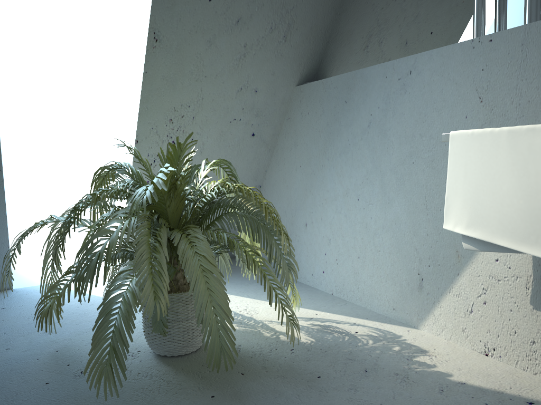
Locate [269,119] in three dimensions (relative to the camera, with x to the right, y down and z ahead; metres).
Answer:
(-0.01, -0.53, 2.96)

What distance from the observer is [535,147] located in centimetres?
139

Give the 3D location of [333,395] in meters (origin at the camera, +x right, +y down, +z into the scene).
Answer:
(0.21, 0.64, 1.56)

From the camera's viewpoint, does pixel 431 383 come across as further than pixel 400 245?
No

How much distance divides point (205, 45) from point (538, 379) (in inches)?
82.2

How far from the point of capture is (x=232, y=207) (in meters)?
1.88

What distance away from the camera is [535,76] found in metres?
1.59

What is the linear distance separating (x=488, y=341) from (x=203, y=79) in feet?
6.17

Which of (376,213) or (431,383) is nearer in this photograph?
(431,383)

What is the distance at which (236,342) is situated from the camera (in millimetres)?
2033

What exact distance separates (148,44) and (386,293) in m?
1.70

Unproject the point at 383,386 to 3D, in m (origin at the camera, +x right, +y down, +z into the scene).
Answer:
(0.39, 0.63, 1.61)

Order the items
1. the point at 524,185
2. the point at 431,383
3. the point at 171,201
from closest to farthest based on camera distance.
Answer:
1. the point at 524,185
2. the point at 431,383
3. the point at 171,201

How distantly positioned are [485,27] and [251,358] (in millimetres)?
1583

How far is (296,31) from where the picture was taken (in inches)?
103

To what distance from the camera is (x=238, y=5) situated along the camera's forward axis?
2379 mm

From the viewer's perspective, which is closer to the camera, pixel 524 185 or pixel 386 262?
pixel 524 185

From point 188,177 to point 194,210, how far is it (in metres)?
0.21

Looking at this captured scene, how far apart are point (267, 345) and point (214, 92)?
4.72 ft

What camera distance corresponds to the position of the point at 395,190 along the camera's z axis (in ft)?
7.19

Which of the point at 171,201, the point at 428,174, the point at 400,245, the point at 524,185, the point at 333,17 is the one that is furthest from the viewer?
the point at 333,17

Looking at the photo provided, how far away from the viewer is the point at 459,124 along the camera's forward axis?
186 cm

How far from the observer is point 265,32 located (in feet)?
8.35
